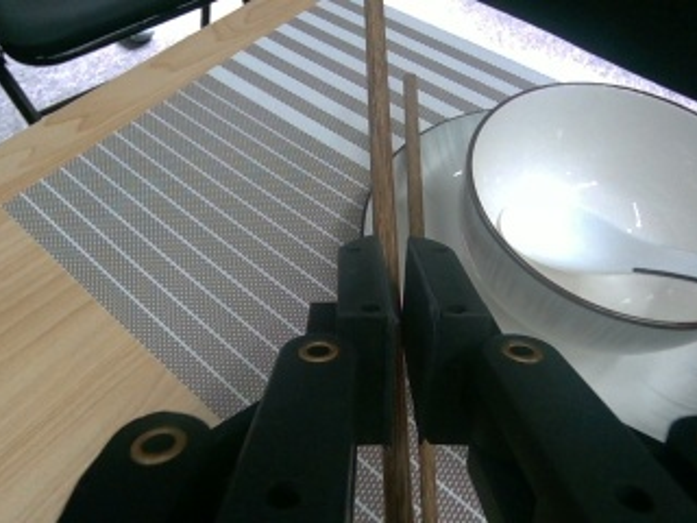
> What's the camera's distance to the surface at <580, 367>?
around 20.1 centimeters
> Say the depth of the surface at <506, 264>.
around 15.8 centimeters
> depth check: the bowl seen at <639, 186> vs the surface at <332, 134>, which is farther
the surface at <332, 134>
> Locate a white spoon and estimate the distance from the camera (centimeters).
<671, 266>, 16.4 centimeters
